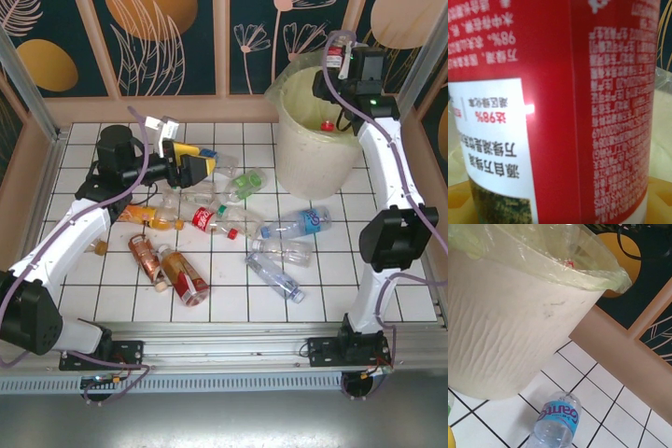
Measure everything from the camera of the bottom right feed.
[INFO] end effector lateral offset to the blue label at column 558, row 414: left: 3.9 cm
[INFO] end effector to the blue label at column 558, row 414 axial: 28.1 cm
